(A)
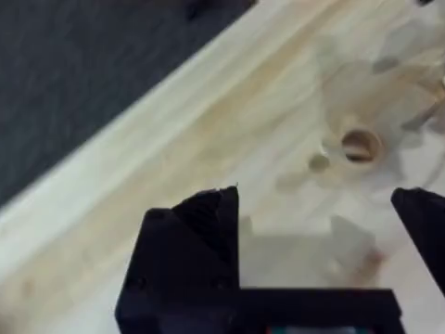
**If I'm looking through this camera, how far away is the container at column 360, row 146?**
42.1 centimetres

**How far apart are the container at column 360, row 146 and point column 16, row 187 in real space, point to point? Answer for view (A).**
157.3 centimetres

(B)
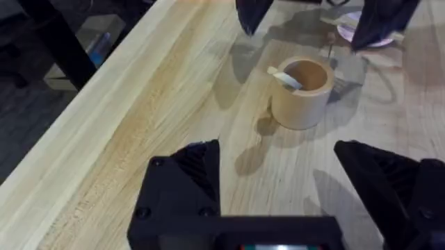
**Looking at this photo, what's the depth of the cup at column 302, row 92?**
24.4 centimetres

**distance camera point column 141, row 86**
34.8 centimetres

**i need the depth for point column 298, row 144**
27.6 centimetres

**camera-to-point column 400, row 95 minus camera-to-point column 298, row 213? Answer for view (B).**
6.6 centimetres

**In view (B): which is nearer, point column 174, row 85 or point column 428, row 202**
point column 428, row 202

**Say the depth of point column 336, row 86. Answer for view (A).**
47.8 centimetres

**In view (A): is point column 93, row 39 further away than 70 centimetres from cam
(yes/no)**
yes

